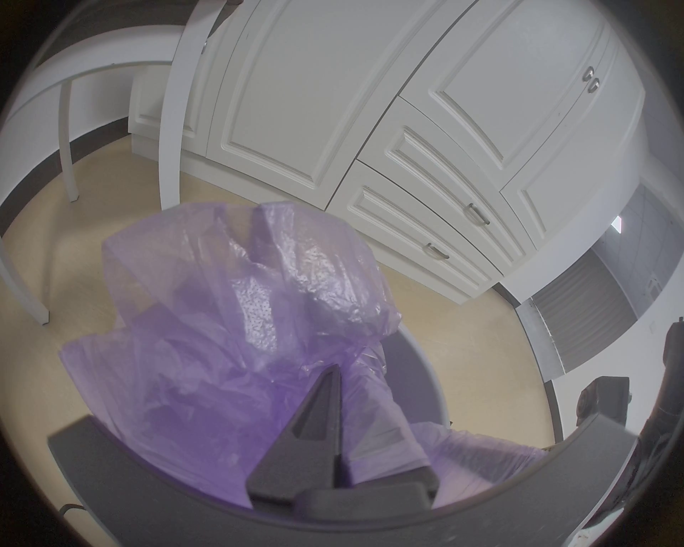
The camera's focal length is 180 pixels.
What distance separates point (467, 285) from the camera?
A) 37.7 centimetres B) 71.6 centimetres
B)
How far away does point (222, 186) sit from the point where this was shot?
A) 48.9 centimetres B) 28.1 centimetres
A)
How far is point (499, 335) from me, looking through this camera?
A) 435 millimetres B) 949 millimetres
B)
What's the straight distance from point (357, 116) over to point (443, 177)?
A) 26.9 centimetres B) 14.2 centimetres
A)
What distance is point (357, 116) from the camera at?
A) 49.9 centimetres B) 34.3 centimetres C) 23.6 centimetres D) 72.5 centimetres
B)
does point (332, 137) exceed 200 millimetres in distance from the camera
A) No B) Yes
B)
